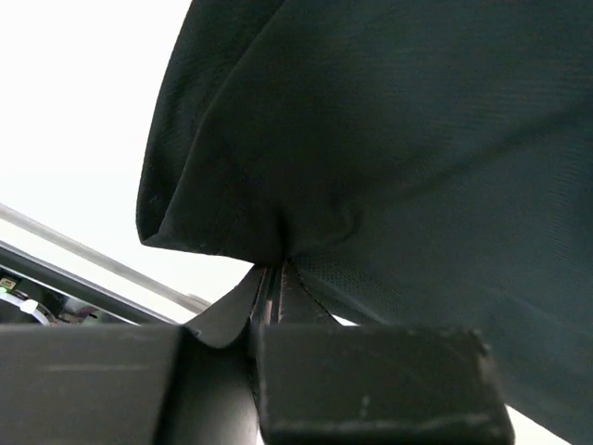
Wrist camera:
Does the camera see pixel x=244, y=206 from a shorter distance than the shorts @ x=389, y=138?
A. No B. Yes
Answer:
A
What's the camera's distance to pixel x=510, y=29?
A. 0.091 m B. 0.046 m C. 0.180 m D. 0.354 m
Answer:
A
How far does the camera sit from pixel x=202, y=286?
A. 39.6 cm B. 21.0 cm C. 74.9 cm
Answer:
B
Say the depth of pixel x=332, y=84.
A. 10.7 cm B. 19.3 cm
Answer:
A
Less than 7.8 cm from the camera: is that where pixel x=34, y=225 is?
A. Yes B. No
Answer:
B
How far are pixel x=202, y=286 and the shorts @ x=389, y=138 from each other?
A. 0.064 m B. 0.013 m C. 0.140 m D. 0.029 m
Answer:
C
